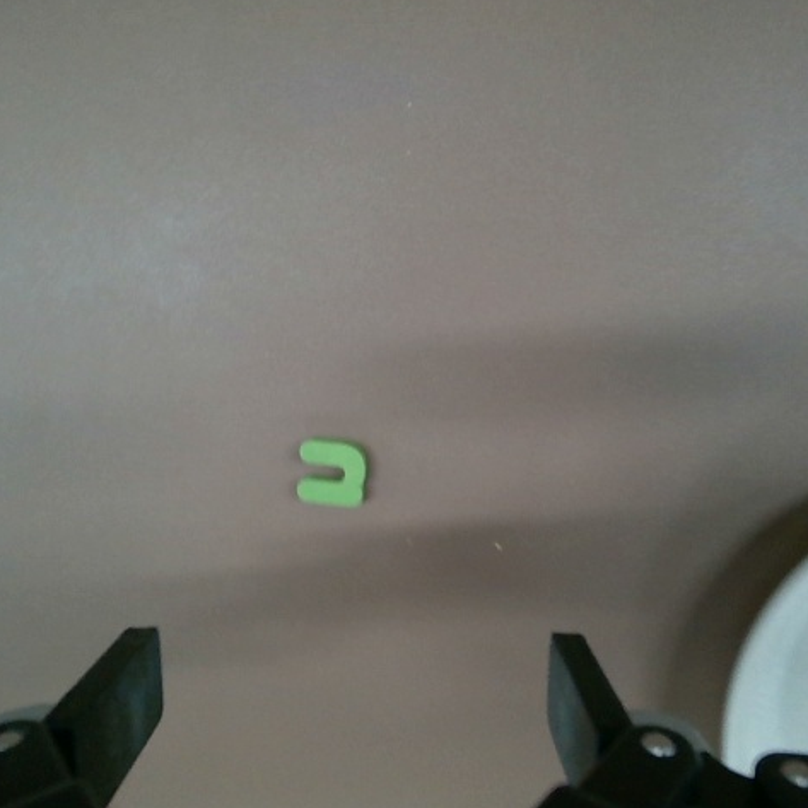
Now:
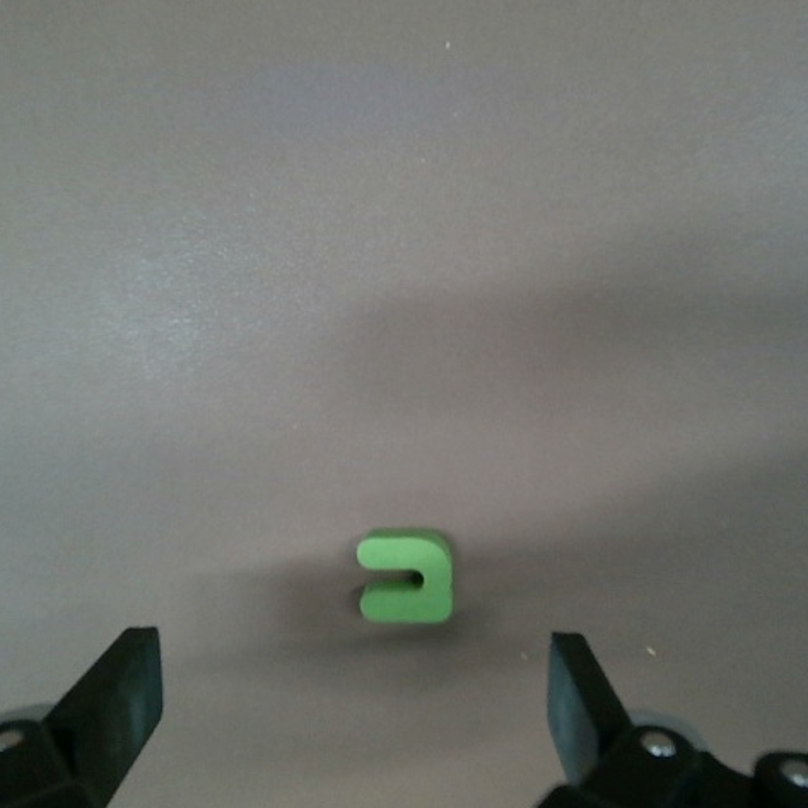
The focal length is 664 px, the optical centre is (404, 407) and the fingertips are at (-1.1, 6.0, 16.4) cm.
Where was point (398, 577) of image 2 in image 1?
[327, 472]
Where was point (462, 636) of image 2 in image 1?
[367, 520]
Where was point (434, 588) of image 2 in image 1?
[351, 482]
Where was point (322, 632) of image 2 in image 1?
[265, 508]
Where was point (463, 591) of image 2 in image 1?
[372, 487]
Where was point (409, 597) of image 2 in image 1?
[332, 486]
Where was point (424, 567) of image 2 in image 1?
[346, 466]
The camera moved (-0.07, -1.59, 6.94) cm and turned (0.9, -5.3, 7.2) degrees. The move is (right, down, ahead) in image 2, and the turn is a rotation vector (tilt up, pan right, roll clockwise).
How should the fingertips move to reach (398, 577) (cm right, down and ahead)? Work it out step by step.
Match in image 1: (327, 472)
Lens distortion: small
Corrected for the turn = (327, 472) rotated by (-0.9, 5.3, -7.2) degrees = (398, 487)
Shift in y = 487 - 577 = -90 px
Pixels from centre = 487 - 407 = 80 px
Depth = (focal length · move down - pixels from centre · move ahead) / shift = (664 · (-1.59) - 80 · 6.94) / (-90) = (-1055.76 - 555.2) / (-90) = -1610.96 / (-90) = 17.9 cm
Right of the camera = (x - centre x) · depth / focal length = (398 - 404) · 17.9 / 664 = -0.2 cm
Down from the camera = (y - centre y) · depth / focal length = (577 - 407) · 17.9 / 664 = 4.6 cm
Offset = (right, down, depth) - fingertips = (-0.2, 4.6, 17.9) - (-1.1, 6.0, 16.4) = (0.9, -1.4, 1.5) cm
Is that point where the fingertips would close? no
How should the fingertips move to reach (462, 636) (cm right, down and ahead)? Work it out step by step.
Match in image 1: (367, 520)
Lens distortion: small
Corrected for the turn = (367, 520) rotated by (-0.9, 5.3, -7.2) degrees = (443, 531)
Shift in y = 531 - 636 = -105 px
Pixels from centre = 531 - 407 = 124 px
Depth = (focal length · move down - pixels from centre · move ahead) / shift = (664 · (-1.59) - 124 · 6.94) / (-105) = (-1055.76 - 860.56) / (-105) = -1916.32 / (-105) = 18.3 cm
Right of the camera = (x - centre x) · depth / focal length = (462 - 404) · 18.3 / 664 = 1.6 cm
Down from the camera = (y - centre y) · depth / focal length = (636 - 407) · 18.3 / 664 = 6.3 cm
Offset = (right, down, depth) - fingertips = (1.6, 6.3, 18.3) - (-1.1, 6.0, 16.4) = (2.7, 0.3, 1.9) cm
Is that point where the fingertips would close? no
